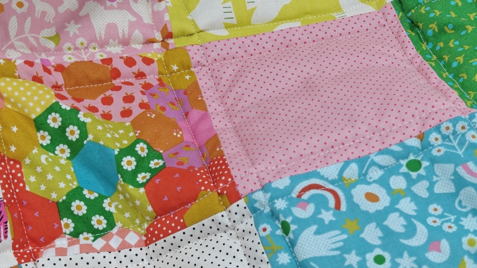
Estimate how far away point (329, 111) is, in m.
0.502
